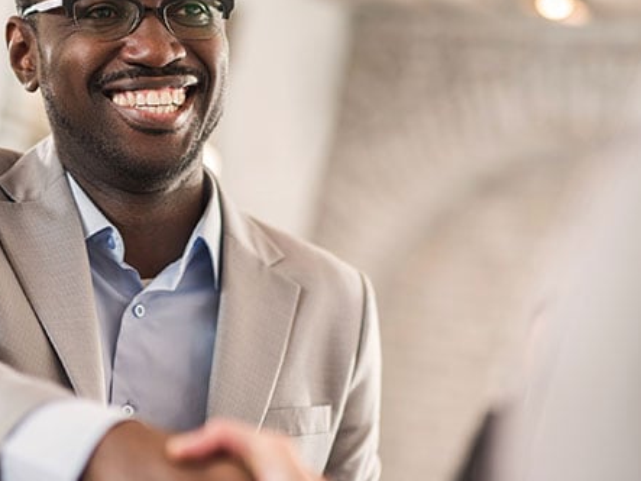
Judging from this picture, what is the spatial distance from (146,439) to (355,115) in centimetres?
670

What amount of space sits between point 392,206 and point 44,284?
5.90 meters

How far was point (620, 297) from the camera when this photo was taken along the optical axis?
73cm

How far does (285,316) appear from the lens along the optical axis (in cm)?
194

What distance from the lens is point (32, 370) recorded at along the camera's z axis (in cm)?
173

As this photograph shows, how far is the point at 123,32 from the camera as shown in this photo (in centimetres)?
196

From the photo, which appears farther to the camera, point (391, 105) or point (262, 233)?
point (391, 105)

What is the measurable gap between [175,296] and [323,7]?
5.93 meters

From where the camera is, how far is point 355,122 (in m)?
7.87

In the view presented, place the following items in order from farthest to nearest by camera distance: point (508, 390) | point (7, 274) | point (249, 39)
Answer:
point (249, 39) → point (7, 274) → point (508, 390)

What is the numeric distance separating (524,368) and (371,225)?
6805 mm

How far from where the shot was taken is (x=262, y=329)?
1.89 meters

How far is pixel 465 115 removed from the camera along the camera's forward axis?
7497mm

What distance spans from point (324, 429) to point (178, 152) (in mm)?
407

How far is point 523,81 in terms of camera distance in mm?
7365

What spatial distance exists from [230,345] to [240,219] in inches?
11.0

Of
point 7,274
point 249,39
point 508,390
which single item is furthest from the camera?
point 249,39

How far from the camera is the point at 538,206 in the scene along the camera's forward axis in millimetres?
7640

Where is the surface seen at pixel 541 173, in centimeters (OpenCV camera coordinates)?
(113, -35, 761)

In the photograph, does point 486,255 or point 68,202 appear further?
point 486,255

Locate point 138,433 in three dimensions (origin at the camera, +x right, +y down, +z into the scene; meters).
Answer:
(-0.15, 0.16, 1.25)

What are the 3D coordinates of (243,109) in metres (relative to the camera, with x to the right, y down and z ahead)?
(-0.37, -0.63, 7.23)

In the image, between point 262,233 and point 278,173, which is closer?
point 262,233
